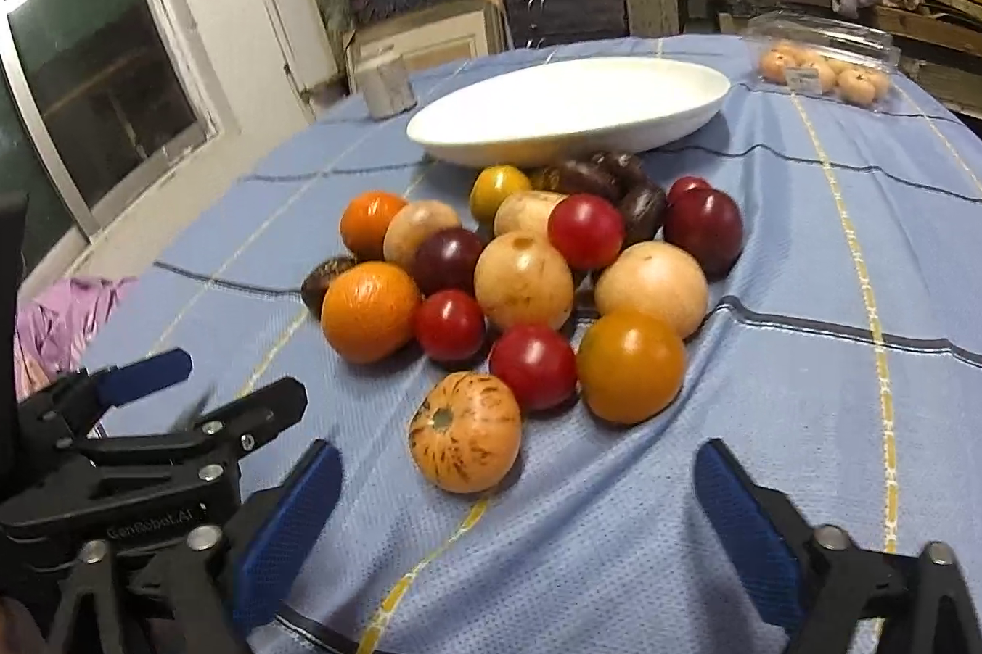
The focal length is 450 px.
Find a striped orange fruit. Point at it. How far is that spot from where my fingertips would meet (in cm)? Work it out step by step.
Where the fingertips would meet: pixel (520, 445), depth ~ 12.9 cm
Striped orange fruit: pixel (465, 430), depth ~ 13.6 cm
Forward = object depth - fingertip depth = 13.6 - 12.9 = 0.7 cm
Right of the fingertips ~ -1.7 cm
Down from the fingertips ~ -0.3 cm
Straight-line distance = sqrt(forward**2 + right**2 + down**2) = sqrt(0.7**2 + (-1.7)**2 + (-0.3)**2) = 1.9 cm
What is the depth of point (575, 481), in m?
0.138
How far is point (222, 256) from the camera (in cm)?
35.1
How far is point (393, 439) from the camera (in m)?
0.175
